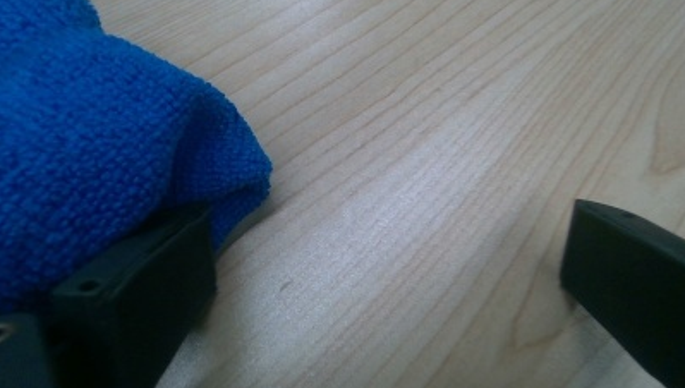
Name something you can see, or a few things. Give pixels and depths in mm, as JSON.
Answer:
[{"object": "blue cloth", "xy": [90, 151], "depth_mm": 61}]

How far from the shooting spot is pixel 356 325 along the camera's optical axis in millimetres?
93

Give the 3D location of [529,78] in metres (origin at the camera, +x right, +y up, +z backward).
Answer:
(0.064, 0.040, -0.126)

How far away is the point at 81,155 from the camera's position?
0.061 metres

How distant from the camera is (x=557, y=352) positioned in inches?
3.50

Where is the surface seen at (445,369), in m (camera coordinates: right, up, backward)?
(0.025, -0.042, -0.088)

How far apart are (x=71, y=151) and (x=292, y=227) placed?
5.5 cm

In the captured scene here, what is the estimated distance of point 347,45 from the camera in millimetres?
133

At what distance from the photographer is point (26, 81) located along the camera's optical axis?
6.1 centimetres

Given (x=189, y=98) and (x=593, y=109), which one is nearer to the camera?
(x=189, y=98)

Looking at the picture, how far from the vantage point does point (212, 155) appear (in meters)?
0.081

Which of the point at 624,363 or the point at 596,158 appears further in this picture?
the point at 596,158

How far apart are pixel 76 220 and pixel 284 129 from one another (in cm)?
6.9

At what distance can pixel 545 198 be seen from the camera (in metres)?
0.106

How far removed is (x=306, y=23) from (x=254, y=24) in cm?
1.9

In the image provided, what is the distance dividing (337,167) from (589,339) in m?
0.079

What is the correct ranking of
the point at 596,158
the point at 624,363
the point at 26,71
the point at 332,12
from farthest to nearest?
the point at 332,12 → the point at 596,158 → the point at 624,363 → the point at 26,71

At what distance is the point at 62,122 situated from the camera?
0.064 m
